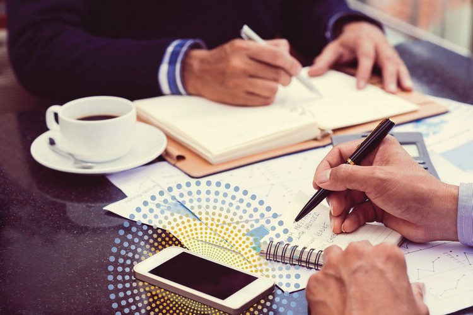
**Give your best guess for how wide the spiral notebook seen at (x=316, y=236) is.**
Approximately 7.2cm.

**Tell me how far into the scene the calculator sits, measured from the camera.**
Approximately 94.5cm.

**Estimate how far from the lens the spiral notebook seen at (x=316, y=236) is.**
Approximately 80.0cm.

**What does the spiral notebook seen at (x=316, y=236) measure lengthwise?**
Approximately 13.1cm.

**Along whichever side is longest, how long is the white saucer?**
Approximately 15.2cm.

